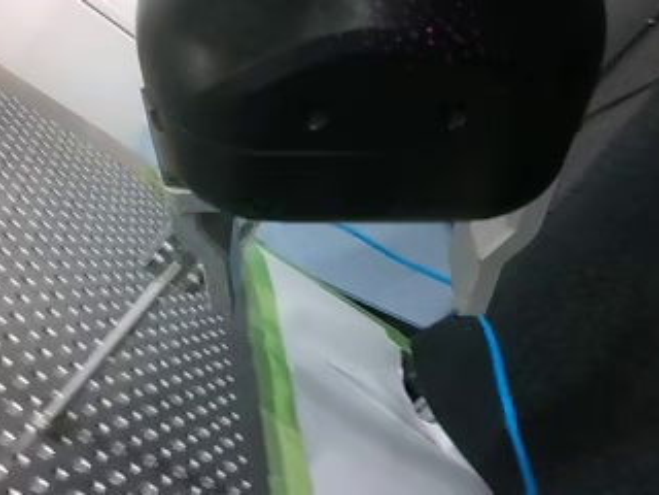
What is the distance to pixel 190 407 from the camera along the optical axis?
406mm

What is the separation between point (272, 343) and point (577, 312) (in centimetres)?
38.9

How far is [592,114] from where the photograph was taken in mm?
1166

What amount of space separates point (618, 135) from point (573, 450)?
422 mm

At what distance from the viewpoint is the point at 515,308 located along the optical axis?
2.654 ft

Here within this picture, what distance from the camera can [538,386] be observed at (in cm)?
75.3

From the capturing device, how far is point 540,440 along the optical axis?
0.736 meters

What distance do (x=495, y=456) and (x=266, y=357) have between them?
1.193ft

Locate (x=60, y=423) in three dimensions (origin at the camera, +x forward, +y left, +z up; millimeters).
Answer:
(316, 139, -91)

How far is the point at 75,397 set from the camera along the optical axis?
12.02 inches

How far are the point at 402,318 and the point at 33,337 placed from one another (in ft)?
2.155

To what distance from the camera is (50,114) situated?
630 millimetres

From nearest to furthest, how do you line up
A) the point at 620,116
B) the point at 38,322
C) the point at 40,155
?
1. the point at 38,322
2. the point at 40,155
3. the point at 620,116

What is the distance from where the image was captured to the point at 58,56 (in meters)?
1.040

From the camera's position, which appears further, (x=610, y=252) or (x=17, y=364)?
(x=610, y=252)

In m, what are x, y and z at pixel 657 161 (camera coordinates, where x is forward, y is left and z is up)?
(0.778, -0.394, 0.102)

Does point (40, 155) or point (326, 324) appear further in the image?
point (326, 324)

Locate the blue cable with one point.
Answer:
(507,399)
